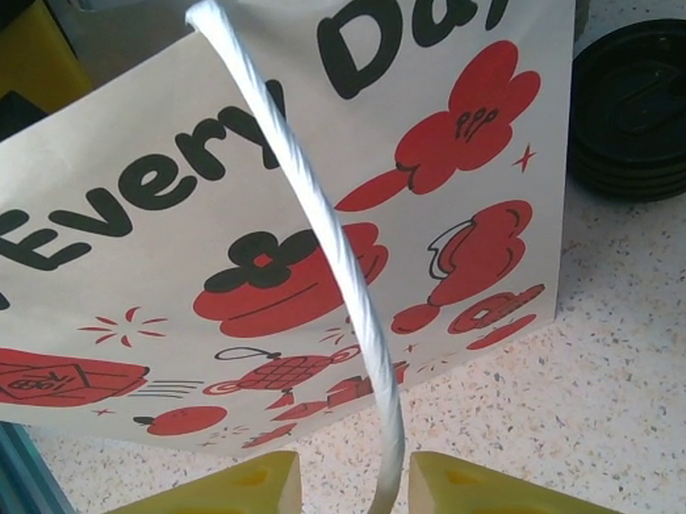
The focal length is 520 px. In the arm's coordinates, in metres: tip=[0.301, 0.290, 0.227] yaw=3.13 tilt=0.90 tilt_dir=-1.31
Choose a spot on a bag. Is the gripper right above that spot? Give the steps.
Bag: pixel (129, 285)
Spot straight below the gripper: (477, 493)
Error right in the picture ≈ -0.055 m
Error up in the picture ≈ 0.043 m
Picture right, in the arm's axes = (cos(yaw), sin(yaw)) = (cos(3.13), sin(3.13)) = (-1.000, 0.012)
Picture up, in the arm's axes = (-sin(yaw), cos(yaw)) = (-0.012, -1.000)
Move = error right · picture right + error up · picture up = -0.055 · (-1.000, 0.012) + 0.043 · (-0.012, -1.000) = (0.054, -0.044) m
Goal = tip + move = (0.301, 0.290) + (0.054, -0.044) = (0.355, 0.246) m
Distance to move = √(0.054² + (-0.044)²) = 0.070 m
Lined up (within 0.02 m)? 0.070 ≥ 0.02, so no
